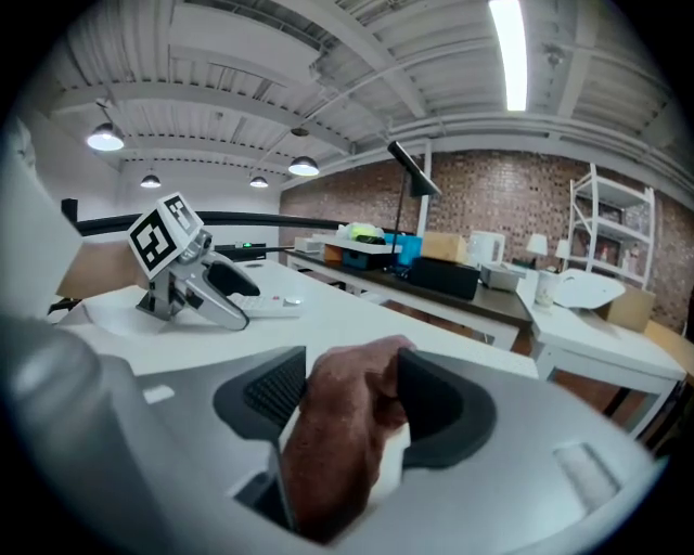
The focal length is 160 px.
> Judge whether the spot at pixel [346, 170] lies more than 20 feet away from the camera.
No
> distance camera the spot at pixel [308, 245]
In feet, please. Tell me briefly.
The spot at pixel [308, 245] sits 3.2 feet from the camera.
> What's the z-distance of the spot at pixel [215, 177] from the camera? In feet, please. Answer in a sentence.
The camera sees the spot at pixel [215, 177] at a depth of 12.6 feet.
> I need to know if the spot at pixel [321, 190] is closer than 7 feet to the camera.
No
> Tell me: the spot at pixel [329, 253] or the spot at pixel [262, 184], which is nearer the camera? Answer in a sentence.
Weighing the spot at pixel [329, 253] against the spot at pixel [262, 184] for camera distance, the nearer is the spot at pixel [329, 253].
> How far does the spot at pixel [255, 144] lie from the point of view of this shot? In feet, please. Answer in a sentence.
In this image, the depth of the spot at pixel [255, 144] is roughly 10.3 feet.
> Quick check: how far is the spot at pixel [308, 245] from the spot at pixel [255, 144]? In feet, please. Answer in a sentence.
The straight-line distance between the spot at pixel [308, 245] and the spot at pixel [255, 144] is 13.9 feet.
